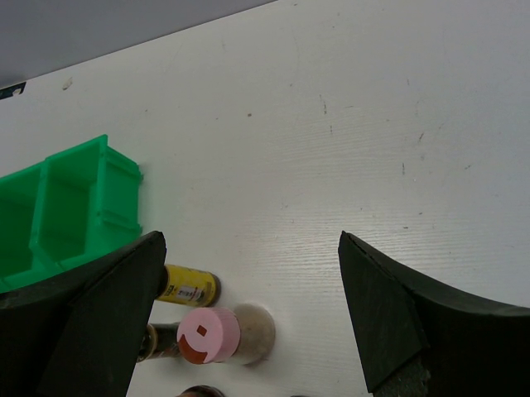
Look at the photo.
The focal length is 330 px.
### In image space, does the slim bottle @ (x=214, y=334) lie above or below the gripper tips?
below

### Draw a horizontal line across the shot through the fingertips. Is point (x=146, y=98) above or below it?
above

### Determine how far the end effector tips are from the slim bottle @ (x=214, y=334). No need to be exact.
around 6 inches

